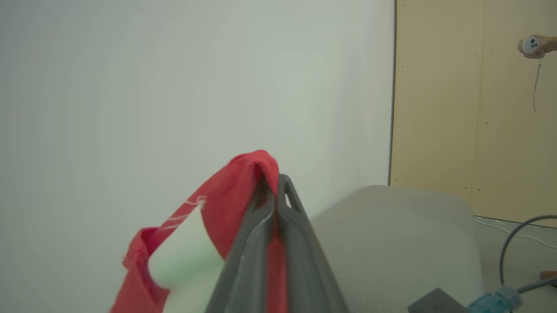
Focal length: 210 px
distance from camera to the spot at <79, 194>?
About 373 millimeters.
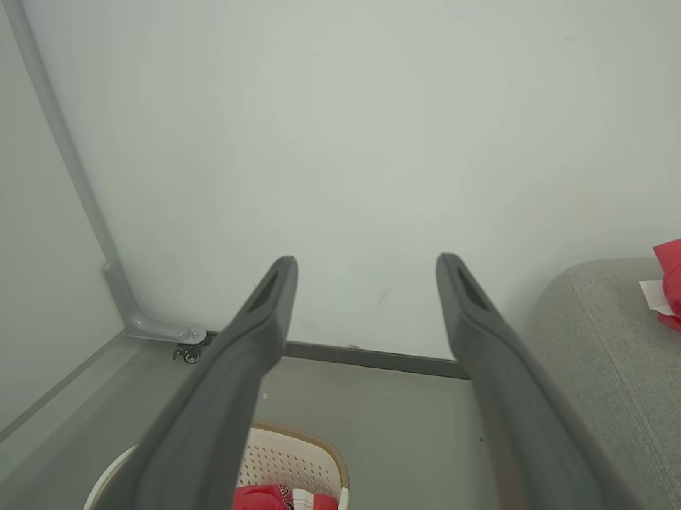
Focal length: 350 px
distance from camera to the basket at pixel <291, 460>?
About 510 millimeters.
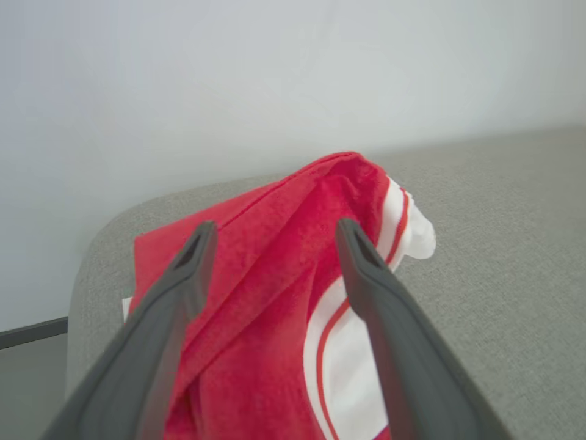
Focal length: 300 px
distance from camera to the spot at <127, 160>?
About 325 millimeters.
